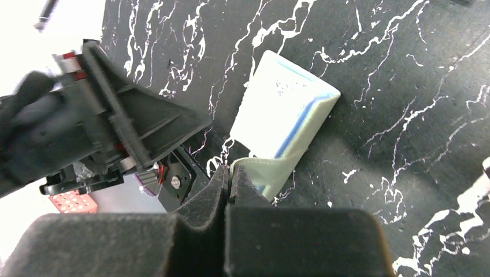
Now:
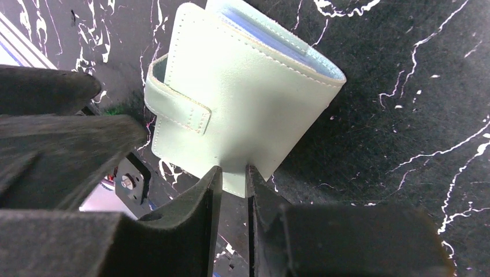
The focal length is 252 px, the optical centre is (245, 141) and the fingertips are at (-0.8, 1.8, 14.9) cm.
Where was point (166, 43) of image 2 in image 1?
[232, 78]
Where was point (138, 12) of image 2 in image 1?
[217, 60]
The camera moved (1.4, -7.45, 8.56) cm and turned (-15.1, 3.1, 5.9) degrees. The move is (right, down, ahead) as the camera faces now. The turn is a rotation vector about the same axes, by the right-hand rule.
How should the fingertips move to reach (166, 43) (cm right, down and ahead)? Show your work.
In image 1: (232, 78)
Lens distortion: small
Corrected for the turn = (232, 78) rotated by (15.1, -3.1, -5.9) degrees = (205, 3)
Shift in y = 3 - 43 = -40 px
Pixels from centre = 3 - 141 = -138 px
Depth = (focal length · move down - pixels from centre · move ahead) / shift = (252 · (-7.45) - (-138) · 8.56) / (-40) = (-1877.4 - (-1181.28)) / (-40) = -696.12 / (-40) = 17.4 cm
Right of the camera = (x - centre x) · depth / focal length = (166 - 245) · 17.4 / 252 = -5.5 cm
Down from the camera = (y - centre y) · depth / focal length = (43 - 141) · 17.4 / 252 = -6.8 cm
Offset = (right, down, depth) - fingertips = (-5.5, -6.8, 17.4) - (-0.8, 1.8, 14.9) = (-4.7, -8.6, 2.5) cm
Between the fingers? no
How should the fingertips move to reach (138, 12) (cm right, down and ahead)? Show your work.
In image 1: (217, 60)
Lens distortion: small
Corrected for the turn = (217, 60) rotated by (15.1, -3.1, -5.9) degrees = (185, -18)
Shift in x = 185 - 138 = 47 px
Pixels from centre = 185 - 245 = -60 px
Depth = (focal length · move right - pixels from centre · move ahead) / shift = (252 · 1.4 - (-60) · 8.56) / 47 = (352.8 - (-513.6)) / 47 = 866.4 / 47 = 18.4 cm
Right of the camera = (x - centre x) · depth / focal length = (138 - 245) · 18.4 / 252 = -7.8 cm
Down from the camera = (y - centre y) · depth / focal length = (12 - 141) · 18.4 / 252 = -9.4 cm
Offset = (right, down, depth) - fingertips = (-7.8, -9.4, 18.4) - (-0.8, 1.8, 14.9) = (-7.0, -11.2, 3.5) cm
Between the fingers? no
